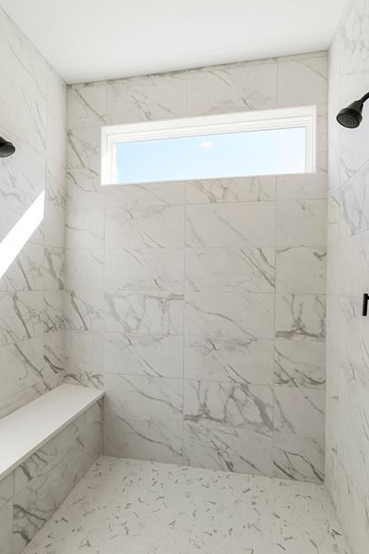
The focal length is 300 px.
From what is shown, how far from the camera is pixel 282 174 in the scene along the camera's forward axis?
1906mm

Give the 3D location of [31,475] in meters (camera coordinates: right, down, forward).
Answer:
(-0.73, 0.95, 1.38)

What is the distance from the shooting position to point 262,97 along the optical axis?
1.96 meters

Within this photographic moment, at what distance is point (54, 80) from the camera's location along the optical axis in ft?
6.76

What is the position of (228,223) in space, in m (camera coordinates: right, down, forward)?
(0.28, -0.34, 1.96)

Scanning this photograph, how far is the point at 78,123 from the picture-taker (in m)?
2.19

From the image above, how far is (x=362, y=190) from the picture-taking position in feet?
4.41

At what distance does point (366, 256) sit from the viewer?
128 cm

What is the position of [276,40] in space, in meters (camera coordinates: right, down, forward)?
(0.53, -1.37, 1.82)

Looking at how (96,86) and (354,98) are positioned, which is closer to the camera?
(354,98)

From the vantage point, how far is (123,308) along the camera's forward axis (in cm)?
208

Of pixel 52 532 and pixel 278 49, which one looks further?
pixel 278 49

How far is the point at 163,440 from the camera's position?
2002 millimetres

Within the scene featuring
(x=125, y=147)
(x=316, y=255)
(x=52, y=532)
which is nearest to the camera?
(x=52, y=532)

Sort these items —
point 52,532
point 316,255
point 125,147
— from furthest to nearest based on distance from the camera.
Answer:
point 125,147
point 316,255
point 52,532

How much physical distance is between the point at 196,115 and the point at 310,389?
1903 millimetres

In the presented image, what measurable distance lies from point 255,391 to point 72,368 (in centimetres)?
129

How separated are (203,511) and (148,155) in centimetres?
225

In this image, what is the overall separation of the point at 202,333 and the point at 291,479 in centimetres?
105

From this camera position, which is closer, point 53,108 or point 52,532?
point 52,532

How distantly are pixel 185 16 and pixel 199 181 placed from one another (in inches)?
33.1

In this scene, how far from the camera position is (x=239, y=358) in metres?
1.92

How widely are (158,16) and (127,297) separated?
63.3 inches
